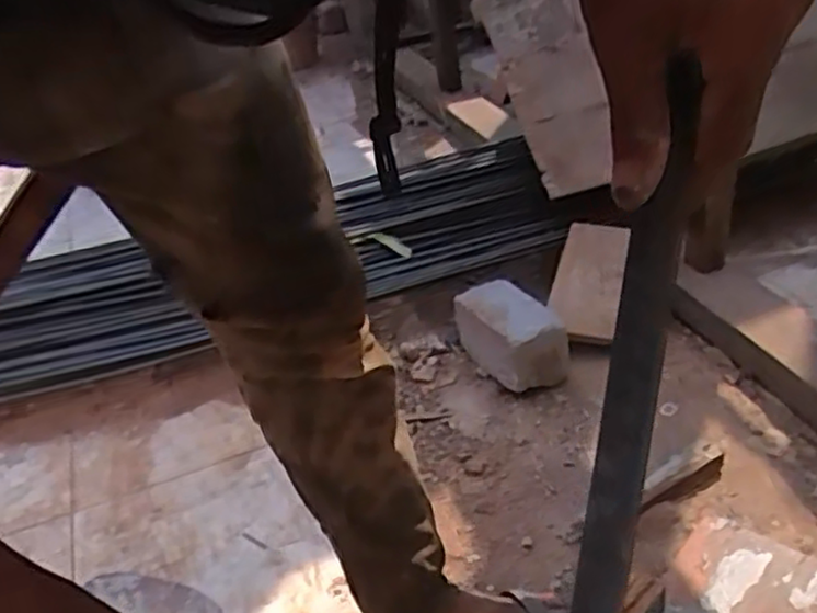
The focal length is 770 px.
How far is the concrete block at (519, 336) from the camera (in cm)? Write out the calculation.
Endpoints: (458, 336), (567, 336)
Actual size ≈ 17.2 cm
Size in pixels = 567 - 458 = 109 px
Depth = focal length · actual size / size in pixels = 770 · 17.2 / 109 = 121.5 cm
